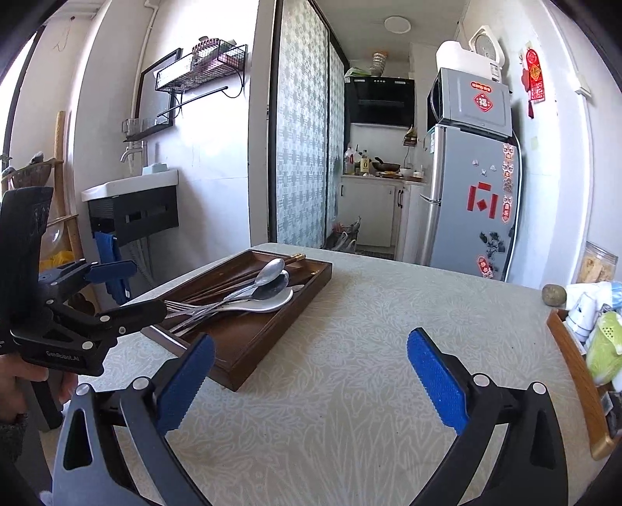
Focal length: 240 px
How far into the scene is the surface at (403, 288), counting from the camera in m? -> Its depth is about 0.383 m.
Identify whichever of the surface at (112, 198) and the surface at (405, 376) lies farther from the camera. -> The surface at (112, 198) is deeper.
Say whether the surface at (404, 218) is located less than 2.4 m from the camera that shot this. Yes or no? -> yes
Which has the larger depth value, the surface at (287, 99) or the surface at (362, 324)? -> The surface at (287, 99) sits farther back.
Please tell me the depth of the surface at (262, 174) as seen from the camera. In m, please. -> About 0.848 m.
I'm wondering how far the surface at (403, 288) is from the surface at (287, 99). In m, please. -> ~1.089 m
